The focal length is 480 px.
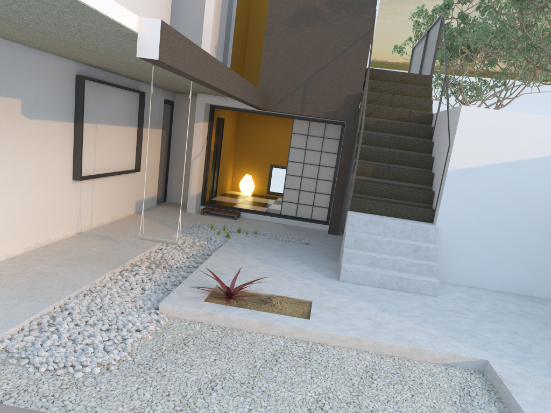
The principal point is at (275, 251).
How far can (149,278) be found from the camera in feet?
16.9

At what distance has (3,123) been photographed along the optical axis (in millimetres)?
4667

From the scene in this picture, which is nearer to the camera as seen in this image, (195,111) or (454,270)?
(454,270)

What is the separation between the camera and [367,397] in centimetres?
336

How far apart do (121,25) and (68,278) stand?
267 centimetres

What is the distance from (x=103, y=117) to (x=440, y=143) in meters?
4.71

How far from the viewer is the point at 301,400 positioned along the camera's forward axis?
10.5ft

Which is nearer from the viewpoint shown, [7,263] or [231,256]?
[7,263]

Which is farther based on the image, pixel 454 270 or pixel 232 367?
pixel 454 270

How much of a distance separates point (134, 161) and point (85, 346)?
498cm

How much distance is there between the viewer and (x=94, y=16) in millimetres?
2820

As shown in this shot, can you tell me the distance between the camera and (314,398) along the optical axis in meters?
3.25

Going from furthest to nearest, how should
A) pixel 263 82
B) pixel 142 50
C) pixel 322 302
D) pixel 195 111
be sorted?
pixel 195 111, pixel 263 82, pixel 322 302, pixel 142 50

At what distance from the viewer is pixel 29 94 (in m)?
4.99

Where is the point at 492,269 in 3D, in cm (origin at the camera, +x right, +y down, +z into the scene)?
(284, 23, 621)

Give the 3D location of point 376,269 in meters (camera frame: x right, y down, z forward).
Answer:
(1.23, 0.22, 5.75)

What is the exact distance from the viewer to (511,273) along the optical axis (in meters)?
6.19

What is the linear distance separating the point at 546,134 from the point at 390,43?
48.8 ft

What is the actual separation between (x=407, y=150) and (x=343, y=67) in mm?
1907

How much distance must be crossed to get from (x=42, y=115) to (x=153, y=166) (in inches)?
140

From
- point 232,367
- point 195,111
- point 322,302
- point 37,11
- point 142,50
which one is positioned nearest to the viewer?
point 37,11

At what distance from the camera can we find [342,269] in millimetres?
5674

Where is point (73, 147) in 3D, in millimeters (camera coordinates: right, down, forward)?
(-2548, -1316, 5990)
